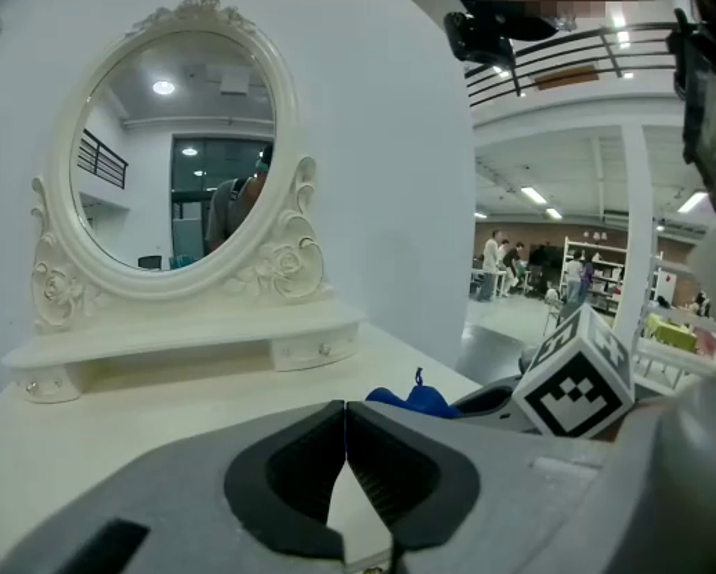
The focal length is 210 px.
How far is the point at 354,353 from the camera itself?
421 millimetres

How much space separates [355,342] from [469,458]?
1.222 feet

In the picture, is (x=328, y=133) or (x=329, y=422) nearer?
(x=329, y=422)

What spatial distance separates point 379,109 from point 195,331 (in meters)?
0.701

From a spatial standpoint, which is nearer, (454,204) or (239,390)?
(239,390)

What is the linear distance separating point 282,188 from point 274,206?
41 mm

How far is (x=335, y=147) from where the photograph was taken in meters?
0.460

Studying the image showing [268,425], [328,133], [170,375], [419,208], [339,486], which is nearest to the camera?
[268,425]

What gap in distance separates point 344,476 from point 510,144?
3452 mm

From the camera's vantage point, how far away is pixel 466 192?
2.522ft

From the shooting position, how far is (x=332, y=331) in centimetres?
36.9

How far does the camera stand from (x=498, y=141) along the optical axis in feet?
6.938

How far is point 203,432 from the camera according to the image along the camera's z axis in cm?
19.0

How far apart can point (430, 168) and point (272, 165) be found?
51.9 cm

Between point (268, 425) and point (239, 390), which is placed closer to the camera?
point (268, 425)

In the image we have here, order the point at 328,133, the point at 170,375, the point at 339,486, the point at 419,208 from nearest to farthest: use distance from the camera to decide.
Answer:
the point at 339,486
the point at 170,375
the point at 328,133
the point at 419,208

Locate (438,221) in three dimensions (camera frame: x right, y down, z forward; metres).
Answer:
(0.285, -0.229, 0.700)

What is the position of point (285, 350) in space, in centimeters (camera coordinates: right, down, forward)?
(-12.6, 11.1, 33.8)

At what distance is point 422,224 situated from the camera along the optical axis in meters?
0.660

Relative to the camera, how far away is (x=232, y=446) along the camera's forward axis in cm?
5.4

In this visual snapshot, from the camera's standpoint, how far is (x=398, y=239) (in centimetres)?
61.7

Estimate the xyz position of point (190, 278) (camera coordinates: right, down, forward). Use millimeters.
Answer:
(-310, -19, 317)

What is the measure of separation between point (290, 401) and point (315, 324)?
13.3 centimetres
